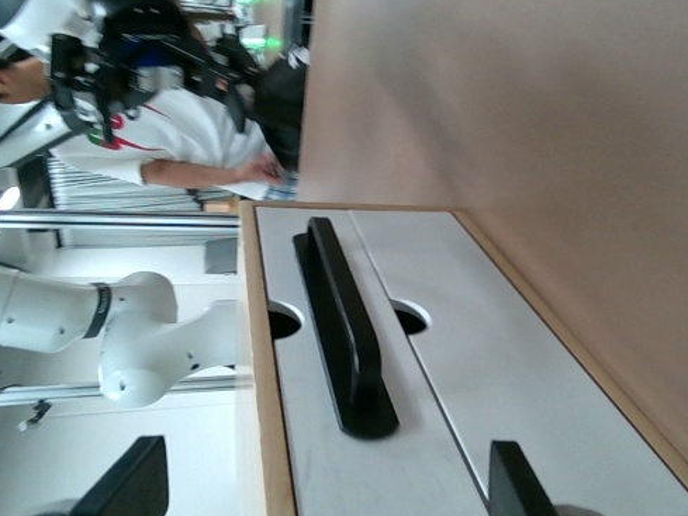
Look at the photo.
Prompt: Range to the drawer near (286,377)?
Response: About 28.2 cm.

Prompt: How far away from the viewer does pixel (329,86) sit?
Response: Pixel (329,86) sits about 107.5 cm away.

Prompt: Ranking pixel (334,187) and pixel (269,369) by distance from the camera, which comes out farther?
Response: Probably pixel (334,187).

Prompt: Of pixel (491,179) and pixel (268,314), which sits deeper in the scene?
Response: The more distant is pixel (491,179).

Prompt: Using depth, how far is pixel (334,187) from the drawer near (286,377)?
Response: Straight line: 77.2 cm.

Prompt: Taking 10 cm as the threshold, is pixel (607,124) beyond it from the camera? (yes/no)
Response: Yes.

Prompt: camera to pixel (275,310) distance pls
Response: Around 34.2 cm.

